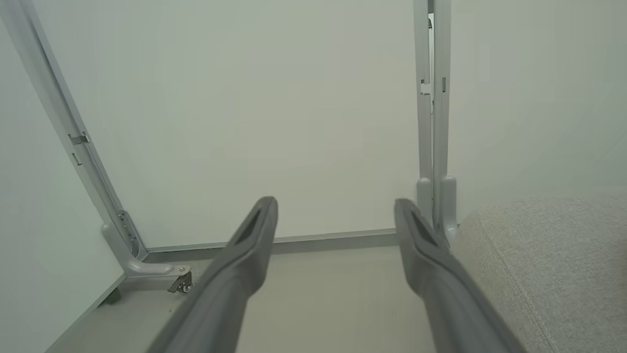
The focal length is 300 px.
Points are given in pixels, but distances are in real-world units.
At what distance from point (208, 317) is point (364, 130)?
2.449 ft

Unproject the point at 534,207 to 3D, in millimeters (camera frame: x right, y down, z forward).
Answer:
(315, 45, 402)

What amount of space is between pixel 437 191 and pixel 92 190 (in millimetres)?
968

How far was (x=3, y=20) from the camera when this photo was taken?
0.647 meters

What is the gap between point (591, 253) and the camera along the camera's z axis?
0.297m

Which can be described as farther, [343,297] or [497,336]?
[343,297]

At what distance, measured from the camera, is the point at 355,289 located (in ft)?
2.583

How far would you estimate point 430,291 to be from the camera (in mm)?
77

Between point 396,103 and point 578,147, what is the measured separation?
0.479 m

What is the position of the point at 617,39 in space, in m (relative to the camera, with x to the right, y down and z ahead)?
(0.685, -0.310, 0.611)

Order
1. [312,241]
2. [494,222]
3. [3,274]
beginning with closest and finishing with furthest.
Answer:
[494,222] < [3,274] < [312,241]

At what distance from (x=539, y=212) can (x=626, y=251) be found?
11.0 cm

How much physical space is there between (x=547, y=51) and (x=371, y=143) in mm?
455

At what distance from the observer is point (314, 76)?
29.34 inches

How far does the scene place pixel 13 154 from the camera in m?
0.648

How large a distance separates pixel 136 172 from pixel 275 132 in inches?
18.35

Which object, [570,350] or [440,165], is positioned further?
[440,165]

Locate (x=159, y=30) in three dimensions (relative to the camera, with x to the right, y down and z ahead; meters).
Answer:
(-0.388, -0.368, 0.748)

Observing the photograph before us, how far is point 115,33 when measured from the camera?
76.4cm

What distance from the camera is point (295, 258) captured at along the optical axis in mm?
965

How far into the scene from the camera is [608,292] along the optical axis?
0.828 ft

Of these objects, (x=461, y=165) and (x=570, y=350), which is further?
(x=461, y=165)

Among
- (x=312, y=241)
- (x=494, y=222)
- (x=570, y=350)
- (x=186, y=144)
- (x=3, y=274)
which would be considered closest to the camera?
(x=570, y=350)
